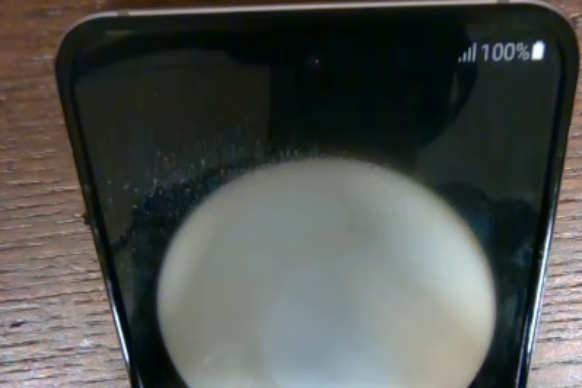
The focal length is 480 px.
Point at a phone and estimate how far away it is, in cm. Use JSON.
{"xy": [416, 89], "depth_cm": 6.8}
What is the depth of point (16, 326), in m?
0.09
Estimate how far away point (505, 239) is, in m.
0.08
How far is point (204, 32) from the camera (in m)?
0.07
